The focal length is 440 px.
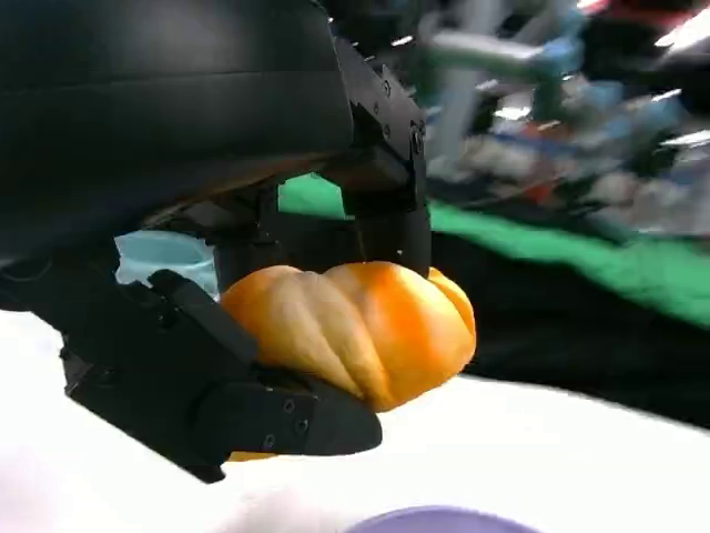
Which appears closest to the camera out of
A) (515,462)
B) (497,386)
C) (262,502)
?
(262,502)

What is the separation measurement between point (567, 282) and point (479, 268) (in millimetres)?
132

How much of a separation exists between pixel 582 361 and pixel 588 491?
0.379m

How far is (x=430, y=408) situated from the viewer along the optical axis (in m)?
0.380

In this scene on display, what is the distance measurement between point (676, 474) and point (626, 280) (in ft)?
1.188

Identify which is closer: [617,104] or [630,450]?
[630,450]

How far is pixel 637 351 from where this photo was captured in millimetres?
634

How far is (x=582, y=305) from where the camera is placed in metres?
0.658

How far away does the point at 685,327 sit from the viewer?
0.616 m

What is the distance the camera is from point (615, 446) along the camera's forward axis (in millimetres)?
387

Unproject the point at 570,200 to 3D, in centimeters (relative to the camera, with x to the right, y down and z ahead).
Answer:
(55.7, -18.1, 115.6)

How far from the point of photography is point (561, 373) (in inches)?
26.37

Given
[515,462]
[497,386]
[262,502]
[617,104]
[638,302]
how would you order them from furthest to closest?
1. [617,104]
2. [638,302]
3. [497,386]
4. [515,462]
5. [262,502]

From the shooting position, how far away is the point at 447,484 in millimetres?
294

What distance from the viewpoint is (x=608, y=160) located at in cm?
114.0

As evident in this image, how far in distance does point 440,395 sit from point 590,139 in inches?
37.76

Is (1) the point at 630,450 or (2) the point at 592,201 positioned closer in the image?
(1) the point at 630,450

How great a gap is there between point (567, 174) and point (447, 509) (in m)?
1.094

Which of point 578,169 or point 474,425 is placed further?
point 578,169

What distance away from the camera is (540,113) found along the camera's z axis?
42.98 inches

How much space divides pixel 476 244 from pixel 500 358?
186 mm

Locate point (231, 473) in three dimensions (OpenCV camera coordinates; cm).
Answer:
(-7.7, 12.3, 25.8)

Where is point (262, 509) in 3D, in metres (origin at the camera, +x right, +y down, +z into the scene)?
(-0.055, 0.134, 0.240)
